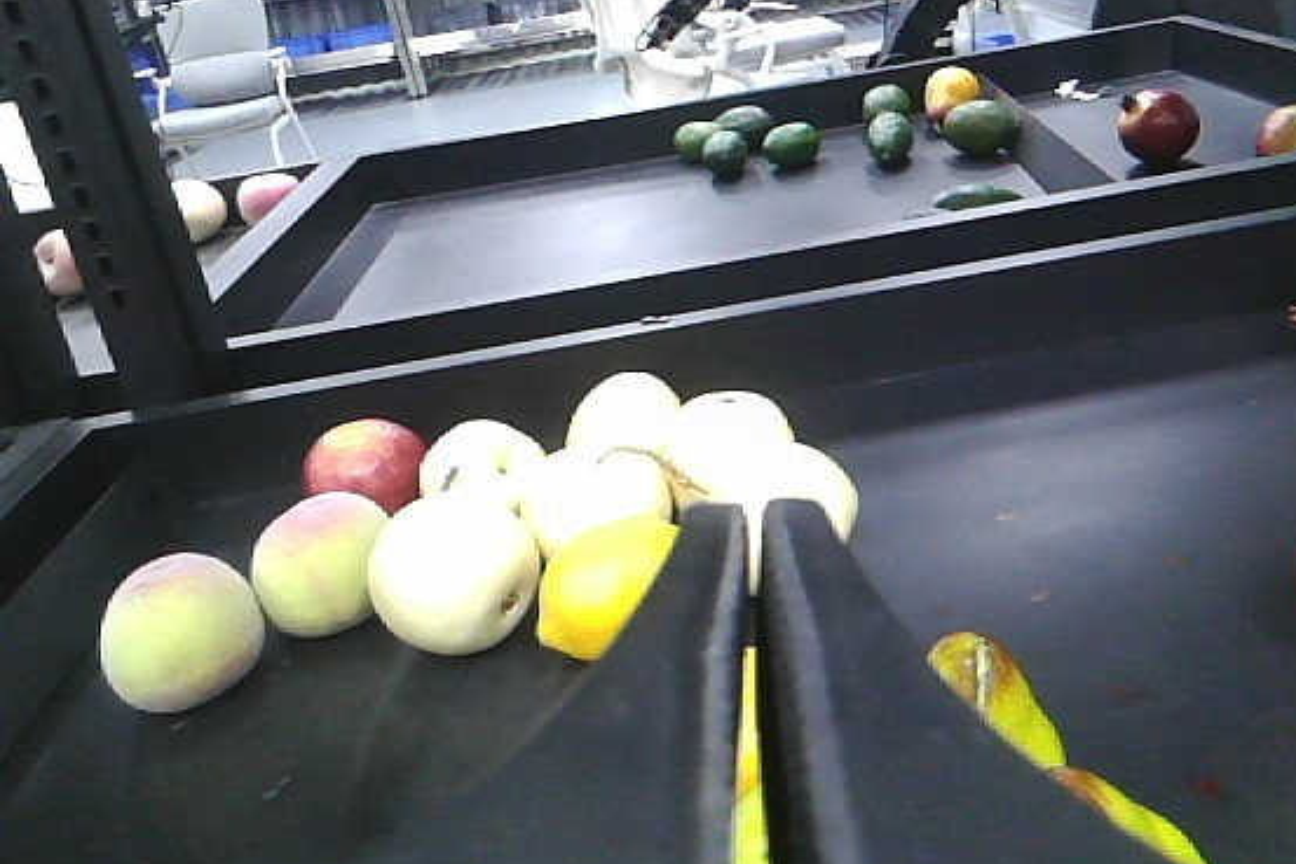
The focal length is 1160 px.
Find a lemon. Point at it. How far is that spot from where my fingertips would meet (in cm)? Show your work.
Where the fingertips would meet: pixel (743, 588), depth ≈ 12.0 cm
Lemon: pixel (596, 579), depth ≈ 57.4 cm
Forward = object depth − fingertip depth = 57.4 − 12.0 = 45.4 cm
Right of the fingertips ≈ -7.2 cm
Down from the fingertips ≈ 10.8 cm
Total distance = √(forward² + right² + down²) = √(45.4² + (-7.2)² + 10.8²) = 47.2 cm
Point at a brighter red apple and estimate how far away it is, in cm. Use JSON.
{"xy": [366, 455], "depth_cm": 72.7}
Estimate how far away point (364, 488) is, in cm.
71.6
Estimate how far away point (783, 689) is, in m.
0.09
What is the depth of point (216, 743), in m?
0.59
